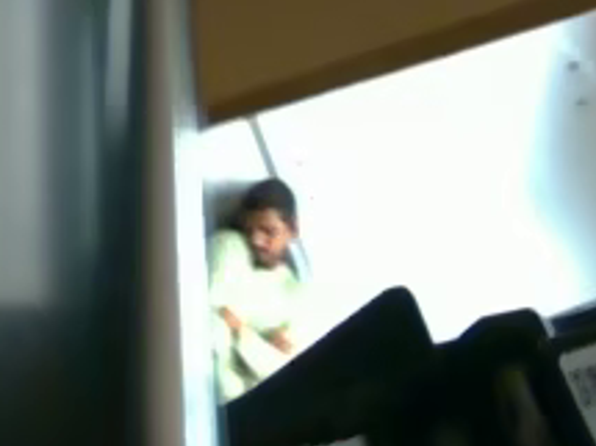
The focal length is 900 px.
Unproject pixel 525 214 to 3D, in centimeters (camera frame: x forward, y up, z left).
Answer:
(323.2, 3.5, -72.8)

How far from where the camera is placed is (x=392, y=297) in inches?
8.79

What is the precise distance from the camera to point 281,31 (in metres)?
0.889

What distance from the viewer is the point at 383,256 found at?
3215 millimetres

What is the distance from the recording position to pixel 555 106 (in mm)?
3056

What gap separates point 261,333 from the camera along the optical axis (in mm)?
2767

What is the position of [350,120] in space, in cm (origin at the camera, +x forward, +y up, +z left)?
(294.4, 32.7, -15.4)

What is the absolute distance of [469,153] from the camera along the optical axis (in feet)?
10.153

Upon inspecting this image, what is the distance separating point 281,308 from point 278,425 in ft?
8.545

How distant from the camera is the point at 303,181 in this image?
299.8cm

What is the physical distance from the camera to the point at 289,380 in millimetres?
218

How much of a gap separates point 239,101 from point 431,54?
18.9cm

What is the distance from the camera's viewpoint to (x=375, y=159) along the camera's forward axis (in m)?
3.029

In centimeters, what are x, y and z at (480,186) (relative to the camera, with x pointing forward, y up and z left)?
(315.8, 12.4, -57.7)

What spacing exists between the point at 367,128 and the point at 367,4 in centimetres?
209.8
